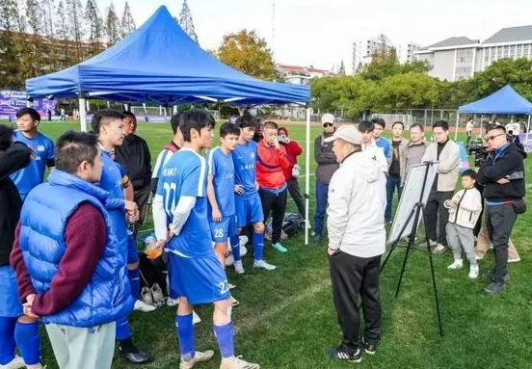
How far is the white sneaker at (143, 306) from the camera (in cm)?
433.6
